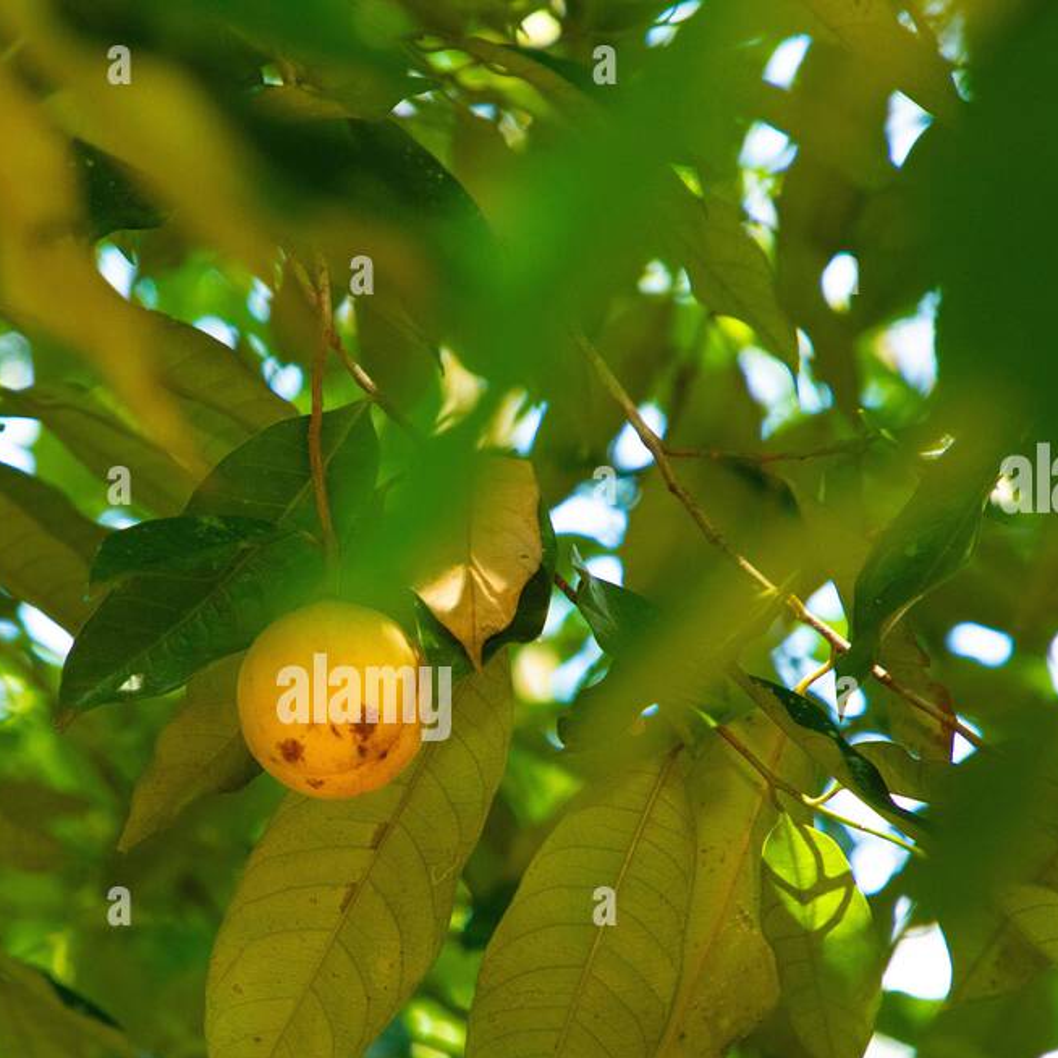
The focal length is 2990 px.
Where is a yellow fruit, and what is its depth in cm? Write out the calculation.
Pixel: (330, 699)
Opposite edges: (327, 602), (335, 798)
Span in pixels = √((335 − 327)² + (798 − 602)²) = 196 px
True span ≈ 5.3 cm
Distance = focal length × true span / span in pixels = 2990 × 5.3 / 196 = 80.9 cm
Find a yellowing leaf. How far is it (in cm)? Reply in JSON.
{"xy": [348, 914], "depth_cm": 91.0}
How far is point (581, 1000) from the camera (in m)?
0.914
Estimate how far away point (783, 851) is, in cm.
97.0
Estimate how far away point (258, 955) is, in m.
0.905
